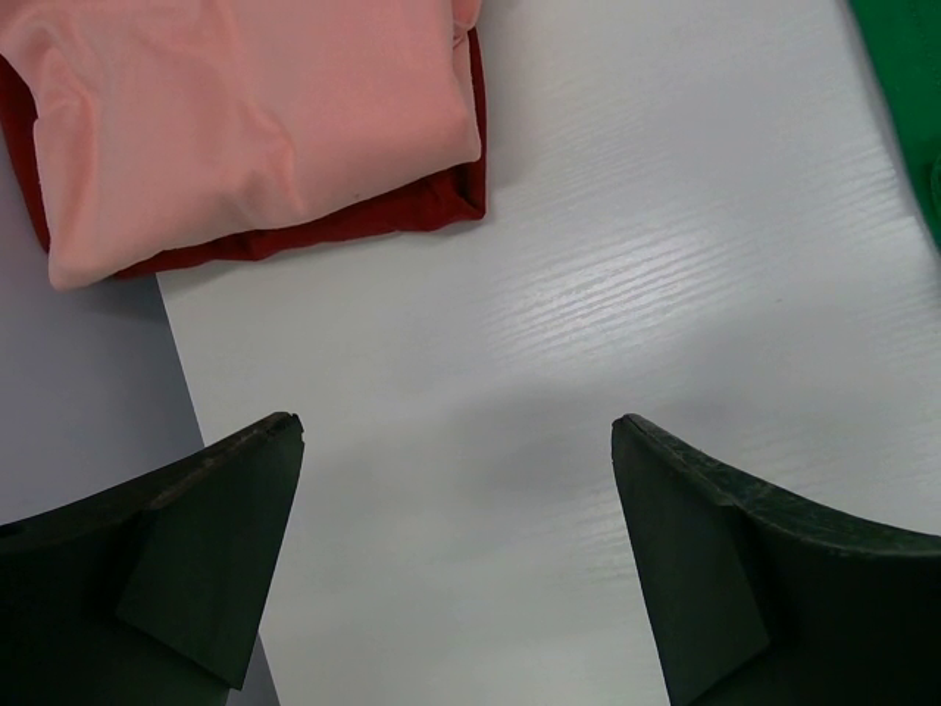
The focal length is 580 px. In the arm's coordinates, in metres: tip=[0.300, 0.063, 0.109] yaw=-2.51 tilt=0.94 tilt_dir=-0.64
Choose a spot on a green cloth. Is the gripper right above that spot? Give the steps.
Green cloth: at (900, 28)
Going straight down, the gripper lands at: (549, 397)
Offset right in the image ≈ 0.120 m
Offset up in the image ≈ 0.123 m
Image right, in the arm's axes = (cos(yaw), sin(yaw)) = (cos(-2.51), sin(-2.51)) = (-0.807, -0.590)
Image up, in the arm's axes = (-sin(yaw), cos(yaw)) = (0.590, -0.807)
Move = offset right × image right + offset up × image up = 0.120 × (-0.807, -0.590) + 0.123 × (0.590, -0.807) = (-0.024, -0.170) m
New position = tip + move = (0.300, 0.063) + (-0.024, -0.170) = (0.276, -0.107) m
Distance to move = √((-0.024)² + (-0.170)²) = 0.172 m
Lined up (within 0.02 m)? 0.172 ≥ 0.02, so no
